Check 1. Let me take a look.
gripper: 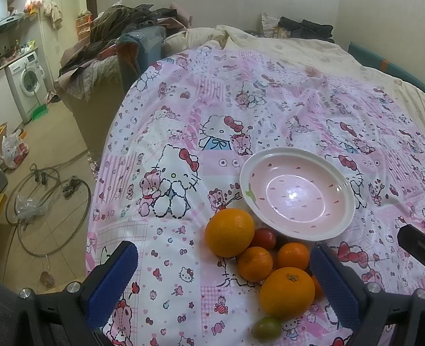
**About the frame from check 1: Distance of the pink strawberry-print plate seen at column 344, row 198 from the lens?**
roughly 29.0 cm

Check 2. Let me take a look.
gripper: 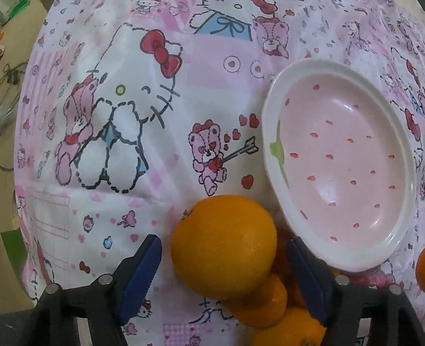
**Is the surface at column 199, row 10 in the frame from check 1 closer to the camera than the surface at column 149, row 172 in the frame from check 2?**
no

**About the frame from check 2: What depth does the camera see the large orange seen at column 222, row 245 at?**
roughly 9.1 cm

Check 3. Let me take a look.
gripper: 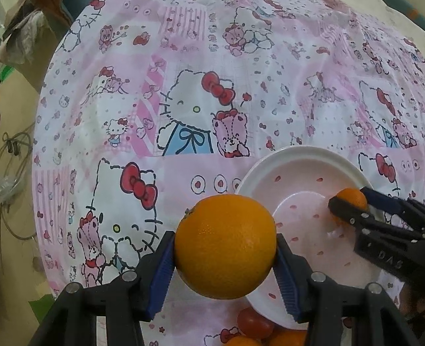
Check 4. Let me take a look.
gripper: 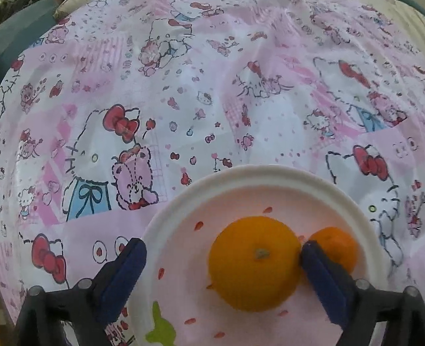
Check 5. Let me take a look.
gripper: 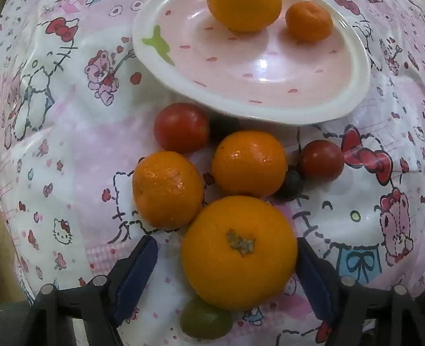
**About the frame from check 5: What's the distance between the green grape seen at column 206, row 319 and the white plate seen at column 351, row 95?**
roughly 17.4 cm

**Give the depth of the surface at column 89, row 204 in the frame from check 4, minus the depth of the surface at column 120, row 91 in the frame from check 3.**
-6.7 cm

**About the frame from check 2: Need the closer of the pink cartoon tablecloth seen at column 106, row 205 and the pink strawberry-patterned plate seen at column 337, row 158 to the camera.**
the pink cartoon tablecloth

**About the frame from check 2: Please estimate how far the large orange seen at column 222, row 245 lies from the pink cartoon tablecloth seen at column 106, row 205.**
roughly 7.9 cm

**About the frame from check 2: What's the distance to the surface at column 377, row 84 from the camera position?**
roughly 18.6 cm

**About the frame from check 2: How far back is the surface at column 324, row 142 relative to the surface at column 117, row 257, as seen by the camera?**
roughly 5.3 cm

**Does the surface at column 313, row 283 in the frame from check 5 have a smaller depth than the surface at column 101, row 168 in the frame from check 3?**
yes

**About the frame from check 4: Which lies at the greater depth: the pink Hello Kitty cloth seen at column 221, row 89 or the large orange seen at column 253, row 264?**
the pink Hello Kitty cloth

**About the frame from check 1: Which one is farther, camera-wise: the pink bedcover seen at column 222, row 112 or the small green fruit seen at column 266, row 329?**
the pink bedcover

